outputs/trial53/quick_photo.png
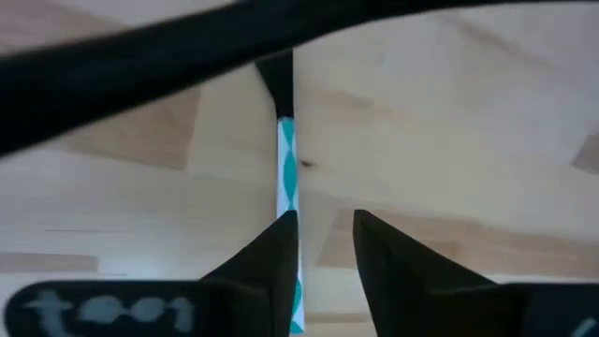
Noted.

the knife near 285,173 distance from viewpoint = 12.8 centimetres.
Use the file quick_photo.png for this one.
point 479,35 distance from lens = 13.6 centimetres.
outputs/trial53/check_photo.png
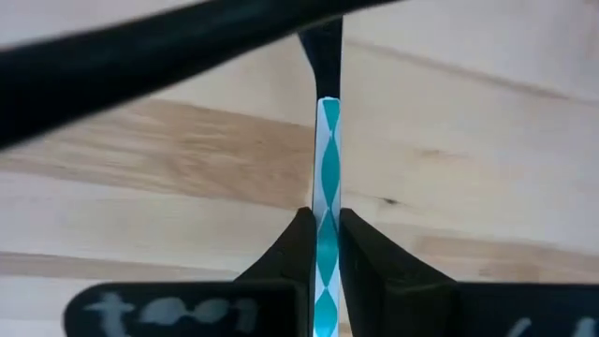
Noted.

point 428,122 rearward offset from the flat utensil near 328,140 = 4.9 centimetres.
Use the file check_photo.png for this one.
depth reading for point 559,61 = 15.5 centimetres.
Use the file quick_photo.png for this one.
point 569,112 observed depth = 17.6 centimetres.
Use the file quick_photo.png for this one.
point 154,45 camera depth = 9.1 centimetres.
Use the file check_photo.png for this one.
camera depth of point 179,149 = 14.6 centimetres.
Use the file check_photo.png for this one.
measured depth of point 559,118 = 16.5 centimetres.
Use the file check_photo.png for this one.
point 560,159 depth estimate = 17.4 centimetres.
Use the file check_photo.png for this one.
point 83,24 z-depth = 12.4 centimetres.
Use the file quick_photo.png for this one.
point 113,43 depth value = 9.1 centimetres.
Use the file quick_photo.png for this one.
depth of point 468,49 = 13.7 centimetres.
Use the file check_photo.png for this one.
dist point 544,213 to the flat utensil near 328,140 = 16.5 centimetres.
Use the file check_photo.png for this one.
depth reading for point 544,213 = 18.5 centimetres.
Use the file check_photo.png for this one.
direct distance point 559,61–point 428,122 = 7.4 centimetres.
